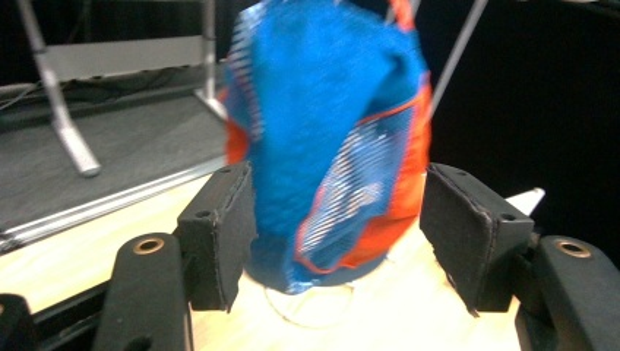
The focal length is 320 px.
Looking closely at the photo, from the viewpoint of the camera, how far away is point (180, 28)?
1.921 metres

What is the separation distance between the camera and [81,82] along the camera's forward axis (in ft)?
6.184

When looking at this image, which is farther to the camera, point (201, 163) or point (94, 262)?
point (201, 163)

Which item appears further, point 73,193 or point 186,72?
point 186,72

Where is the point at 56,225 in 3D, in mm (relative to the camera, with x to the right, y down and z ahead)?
(-931, 184, 1154)

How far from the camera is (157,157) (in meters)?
1.550

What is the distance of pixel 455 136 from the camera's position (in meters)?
1.293

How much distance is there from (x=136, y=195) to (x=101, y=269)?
1022 mm

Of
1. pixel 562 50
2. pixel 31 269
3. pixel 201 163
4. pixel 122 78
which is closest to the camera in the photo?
pixel 31 269

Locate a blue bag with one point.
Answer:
(329, 139)

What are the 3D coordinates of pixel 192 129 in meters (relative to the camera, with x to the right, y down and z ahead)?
(-0.662, -0.261, 1.780)

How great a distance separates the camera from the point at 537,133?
1086mm

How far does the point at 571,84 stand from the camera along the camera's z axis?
0.982 meters

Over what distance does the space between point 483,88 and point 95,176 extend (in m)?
1.624

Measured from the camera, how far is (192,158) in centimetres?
159.5

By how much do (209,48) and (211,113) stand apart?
0.378 meters

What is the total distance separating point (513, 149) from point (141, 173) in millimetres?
1552

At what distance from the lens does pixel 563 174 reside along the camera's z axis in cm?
106.6
